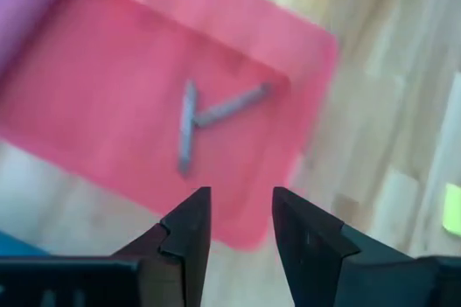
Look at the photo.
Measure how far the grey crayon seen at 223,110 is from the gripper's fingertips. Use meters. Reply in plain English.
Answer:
The gap between the jaw tips and the grey crayon seen at 223,110 is about 0.171 m.
